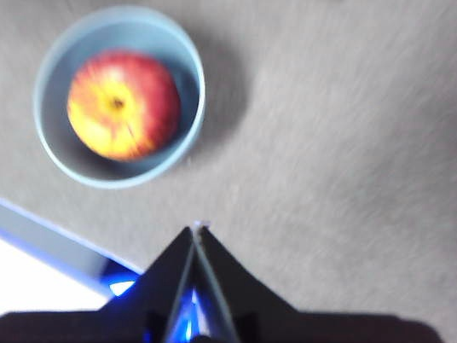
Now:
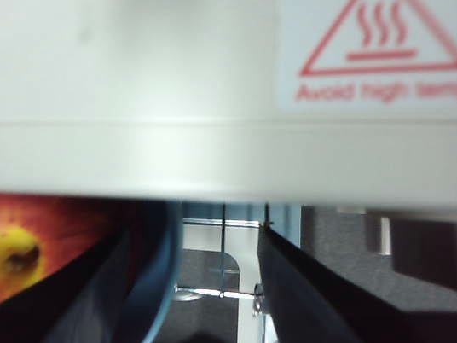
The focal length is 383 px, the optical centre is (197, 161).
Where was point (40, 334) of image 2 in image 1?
on the gripper
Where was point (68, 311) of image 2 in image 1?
on the gripper
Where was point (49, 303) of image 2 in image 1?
on the gripper
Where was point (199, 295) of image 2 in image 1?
out of view
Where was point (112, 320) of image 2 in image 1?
on the gripper
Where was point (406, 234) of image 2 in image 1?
out of view
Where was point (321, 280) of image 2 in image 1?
on the gripper
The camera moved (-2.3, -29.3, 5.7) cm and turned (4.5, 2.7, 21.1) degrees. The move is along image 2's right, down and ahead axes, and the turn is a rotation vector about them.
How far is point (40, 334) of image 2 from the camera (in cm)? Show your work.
Match in image 1: it moves with the camera, so can't triangulate
Depth by eye: about 6.8 cm
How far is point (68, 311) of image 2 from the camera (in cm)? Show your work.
Match in image 1: it moves with the camera, so can't triangulate
Depth by eye: about 7.9 cm
